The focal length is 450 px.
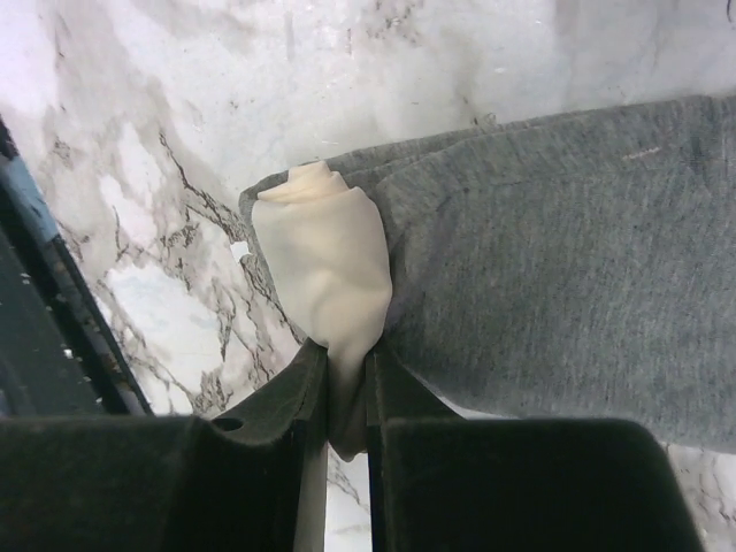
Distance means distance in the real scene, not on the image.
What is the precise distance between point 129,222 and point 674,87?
6.70 inches

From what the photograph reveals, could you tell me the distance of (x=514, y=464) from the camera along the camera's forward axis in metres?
0.032

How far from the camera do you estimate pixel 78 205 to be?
0.163 m

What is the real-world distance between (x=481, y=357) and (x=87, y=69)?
0.497ft

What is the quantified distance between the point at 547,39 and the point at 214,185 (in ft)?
0.346

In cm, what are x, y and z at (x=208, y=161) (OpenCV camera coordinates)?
(-5.2, -3.7, 14.4)

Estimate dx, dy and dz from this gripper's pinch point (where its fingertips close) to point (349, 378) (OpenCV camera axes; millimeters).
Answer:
(0, 7, -31)

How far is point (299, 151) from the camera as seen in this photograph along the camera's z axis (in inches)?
5.34

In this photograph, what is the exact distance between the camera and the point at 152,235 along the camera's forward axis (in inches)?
6.32

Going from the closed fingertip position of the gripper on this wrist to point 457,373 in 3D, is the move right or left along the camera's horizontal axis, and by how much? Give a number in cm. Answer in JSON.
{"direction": "right", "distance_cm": 3.2}

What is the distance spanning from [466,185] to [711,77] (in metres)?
0.061

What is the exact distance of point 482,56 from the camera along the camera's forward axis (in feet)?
0.375

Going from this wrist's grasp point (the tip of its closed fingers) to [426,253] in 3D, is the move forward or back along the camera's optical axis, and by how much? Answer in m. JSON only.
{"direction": "back", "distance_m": 0.023}

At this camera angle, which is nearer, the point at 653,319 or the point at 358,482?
the point at 653,319

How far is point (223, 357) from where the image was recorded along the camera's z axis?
0.175m

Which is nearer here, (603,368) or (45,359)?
(603,368)

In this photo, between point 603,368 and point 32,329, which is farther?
point 32,329

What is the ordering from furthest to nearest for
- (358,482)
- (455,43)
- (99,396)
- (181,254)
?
(99,396), (358,482), (181,254), (455,43)

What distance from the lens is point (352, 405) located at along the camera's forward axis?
0.393ft

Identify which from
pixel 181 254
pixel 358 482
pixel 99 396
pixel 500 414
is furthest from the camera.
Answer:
pixel 99 396

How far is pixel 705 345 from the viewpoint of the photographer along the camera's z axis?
115 mm

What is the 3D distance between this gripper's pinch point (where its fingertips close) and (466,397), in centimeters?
4.0

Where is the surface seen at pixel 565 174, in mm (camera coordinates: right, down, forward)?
(49, -26, 113)

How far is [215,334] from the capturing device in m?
0.171

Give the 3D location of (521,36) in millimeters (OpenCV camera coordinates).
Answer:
(37, -60, 110)

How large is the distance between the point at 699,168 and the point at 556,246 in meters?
0.036
